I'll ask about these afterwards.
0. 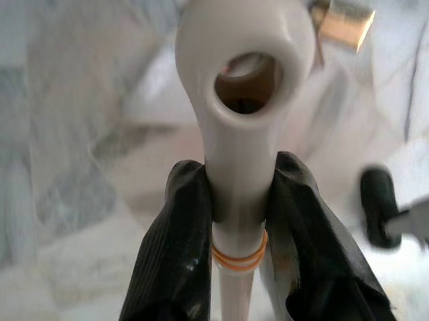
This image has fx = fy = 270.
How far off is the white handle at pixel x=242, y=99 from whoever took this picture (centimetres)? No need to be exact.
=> 7 cm.
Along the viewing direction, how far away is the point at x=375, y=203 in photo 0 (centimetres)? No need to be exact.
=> 60 cm.
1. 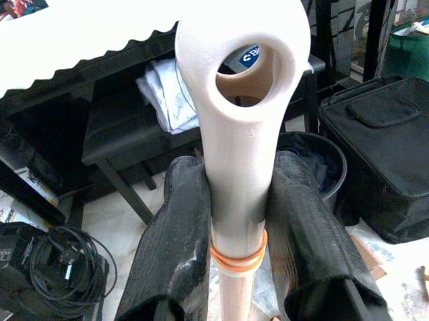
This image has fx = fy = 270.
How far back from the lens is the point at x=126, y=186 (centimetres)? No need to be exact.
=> 81 cm.
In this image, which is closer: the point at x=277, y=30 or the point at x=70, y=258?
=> The point at x=277, y=30.
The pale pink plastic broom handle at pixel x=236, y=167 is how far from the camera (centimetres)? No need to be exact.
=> 8 cm.
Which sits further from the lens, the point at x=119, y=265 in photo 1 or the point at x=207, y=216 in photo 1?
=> The point at x=119, y=265 in photo 1.
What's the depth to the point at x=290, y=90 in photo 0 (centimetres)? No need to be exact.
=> 6 cm.
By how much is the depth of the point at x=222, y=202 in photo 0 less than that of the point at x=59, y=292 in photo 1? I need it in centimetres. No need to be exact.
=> 61 cm.
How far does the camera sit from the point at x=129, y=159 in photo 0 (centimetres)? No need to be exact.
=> 66 cm.
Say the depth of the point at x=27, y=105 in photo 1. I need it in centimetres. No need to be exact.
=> 63 cm.
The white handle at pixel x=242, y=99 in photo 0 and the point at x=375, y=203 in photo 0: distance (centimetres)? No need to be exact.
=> 65 cm.
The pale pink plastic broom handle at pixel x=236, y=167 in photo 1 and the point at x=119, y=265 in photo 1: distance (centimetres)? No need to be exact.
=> 99 cm.
